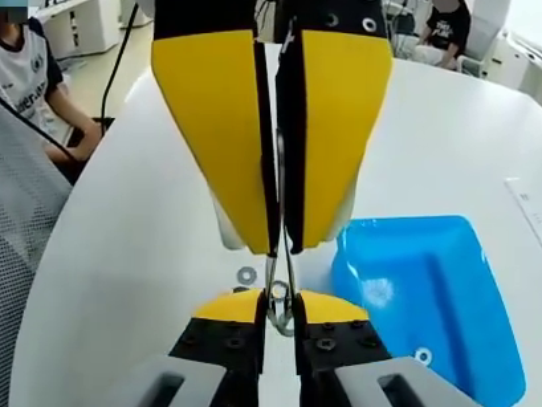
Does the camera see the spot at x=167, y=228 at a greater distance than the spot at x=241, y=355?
Yep

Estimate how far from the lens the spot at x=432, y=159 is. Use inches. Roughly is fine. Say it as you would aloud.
Thirteen inches

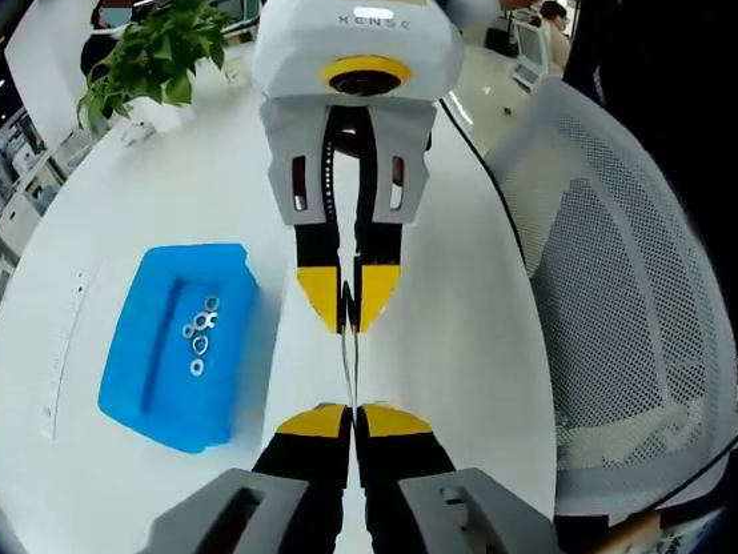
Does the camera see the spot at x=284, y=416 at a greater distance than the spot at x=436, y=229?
Nope

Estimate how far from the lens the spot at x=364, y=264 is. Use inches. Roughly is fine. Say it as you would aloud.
Six inches

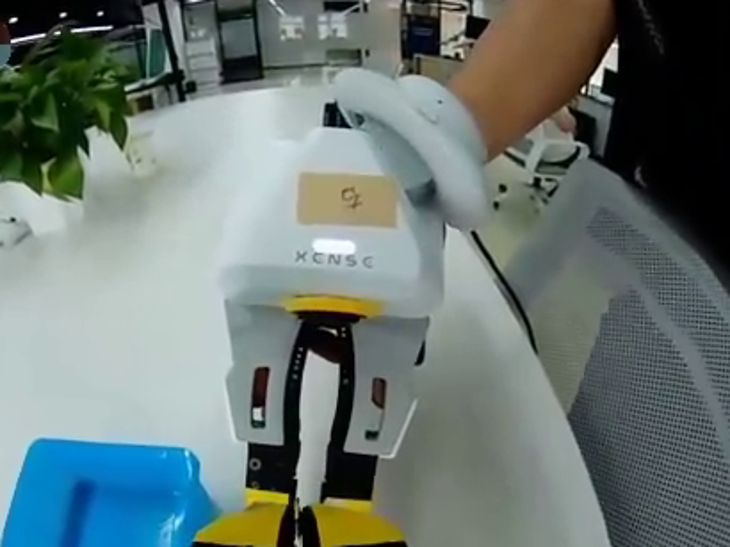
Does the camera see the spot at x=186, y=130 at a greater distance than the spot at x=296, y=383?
Yep

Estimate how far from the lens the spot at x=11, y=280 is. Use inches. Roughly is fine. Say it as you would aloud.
Fifteen inches

